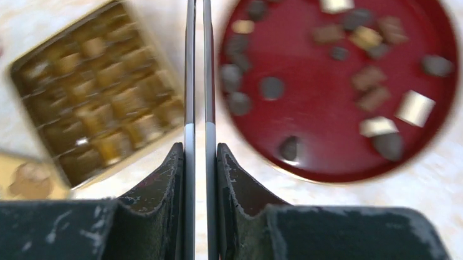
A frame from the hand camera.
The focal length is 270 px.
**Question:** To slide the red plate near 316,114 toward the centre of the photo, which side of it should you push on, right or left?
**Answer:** right

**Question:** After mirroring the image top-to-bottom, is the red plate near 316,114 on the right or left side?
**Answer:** right

